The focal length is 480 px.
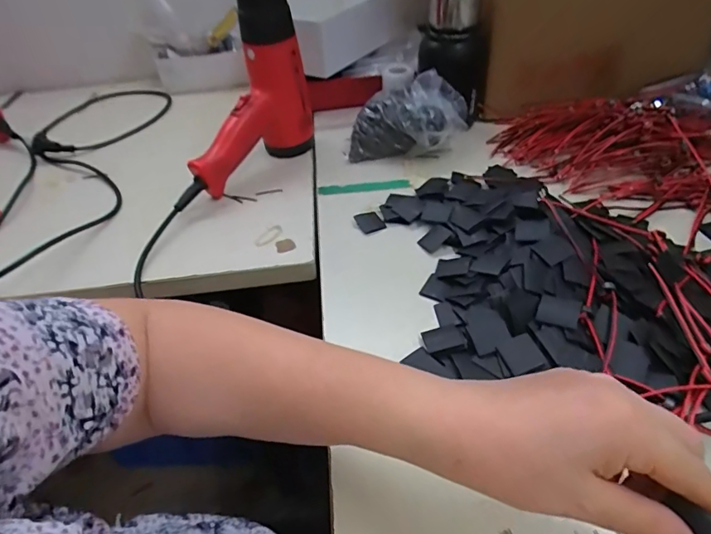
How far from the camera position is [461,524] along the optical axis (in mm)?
306

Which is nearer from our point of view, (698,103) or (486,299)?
(486,299)

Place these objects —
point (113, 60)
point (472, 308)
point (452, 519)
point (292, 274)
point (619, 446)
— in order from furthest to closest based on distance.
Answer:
point (113, 60) > point (292, 274) > point (472, 308) > point (452, 519) > point (619, 446)

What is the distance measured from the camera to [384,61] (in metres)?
0.735

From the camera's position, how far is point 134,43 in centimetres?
88.2

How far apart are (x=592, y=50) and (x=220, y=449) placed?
1023 millimetres

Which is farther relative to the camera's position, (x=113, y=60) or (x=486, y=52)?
(x=113, y=60)

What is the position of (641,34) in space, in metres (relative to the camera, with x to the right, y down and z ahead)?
(0.359, -0.291, 0.596)

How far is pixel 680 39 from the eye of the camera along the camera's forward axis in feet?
1.941

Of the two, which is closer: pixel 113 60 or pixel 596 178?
pixel 596 178

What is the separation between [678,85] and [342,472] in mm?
669

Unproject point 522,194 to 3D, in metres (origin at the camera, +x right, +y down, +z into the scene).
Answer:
(0.178, -0.077, 0.506)

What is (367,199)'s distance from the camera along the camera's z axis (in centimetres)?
56.3

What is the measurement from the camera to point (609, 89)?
0.641 metres

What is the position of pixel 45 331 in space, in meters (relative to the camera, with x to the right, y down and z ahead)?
(-0.157, 0.033, 0.241)

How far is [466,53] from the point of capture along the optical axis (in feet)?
2.046

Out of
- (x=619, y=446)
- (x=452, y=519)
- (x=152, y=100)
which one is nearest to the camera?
(x=619, y=446)

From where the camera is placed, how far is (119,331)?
279 millimetres

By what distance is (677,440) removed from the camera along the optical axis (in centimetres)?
21.6

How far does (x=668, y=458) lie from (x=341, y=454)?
204 mm

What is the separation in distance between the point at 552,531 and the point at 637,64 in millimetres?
587

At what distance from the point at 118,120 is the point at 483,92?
580mm

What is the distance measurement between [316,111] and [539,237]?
1.424ft
